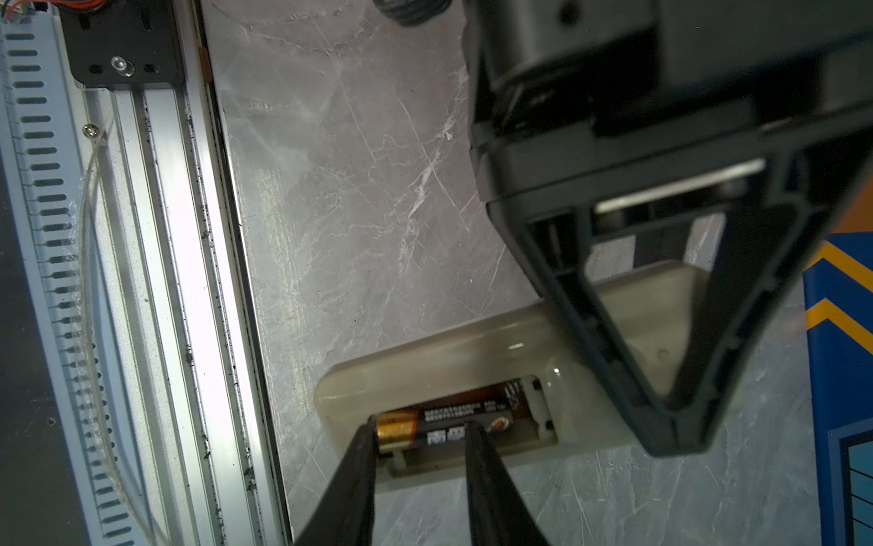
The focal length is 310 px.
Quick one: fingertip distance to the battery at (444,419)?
0.9 cm.

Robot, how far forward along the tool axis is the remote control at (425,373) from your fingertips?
1.2 cm.

